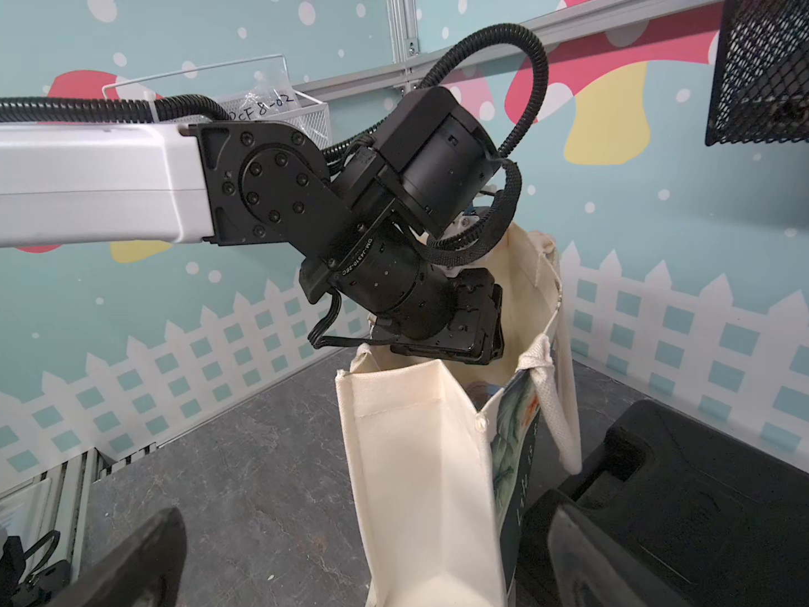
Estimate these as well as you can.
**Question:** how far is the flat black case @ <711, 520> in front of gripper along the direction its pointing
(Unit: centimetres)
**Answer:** I'd say 14.7 centimetres.

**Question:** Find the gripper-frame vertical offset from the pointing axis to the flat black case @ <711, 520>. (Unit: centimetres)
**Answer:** It's 18.4 centimetres down in the gripper's frame.

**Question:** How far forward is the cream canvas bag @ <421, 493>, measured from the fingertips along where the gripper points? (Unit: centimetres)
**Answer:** 11.7 centimetres forward.

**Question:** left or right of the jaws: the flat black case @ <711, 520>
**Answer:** Right, that's it.

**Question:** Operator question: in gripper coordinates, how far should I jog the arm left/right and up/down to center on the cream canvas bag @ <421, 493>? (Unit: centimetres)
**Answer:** You'd move 3.4 centimetres right and 12.1 centimetres down.

